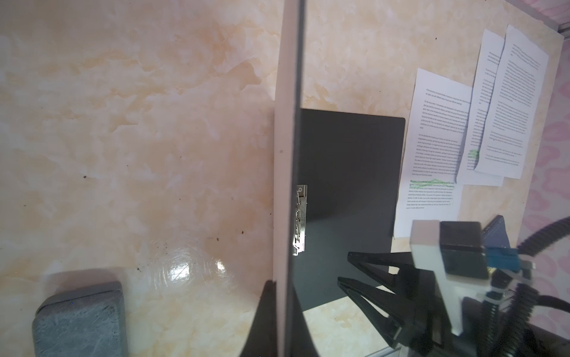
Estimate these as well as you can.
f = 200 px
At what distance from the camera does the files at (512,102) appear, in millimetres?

474 mm from the camera.

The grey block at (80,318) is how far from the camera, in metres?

Depth: 0.198 m.

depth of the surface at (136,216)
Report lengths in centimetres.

Roughly 23.1 cm from the viewpoint.

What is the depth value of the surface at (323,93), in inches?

11.6 in, roughly.

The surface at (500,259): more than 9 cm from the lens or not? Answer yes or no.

yes

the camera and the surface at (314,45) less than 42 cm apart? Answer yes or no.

yes

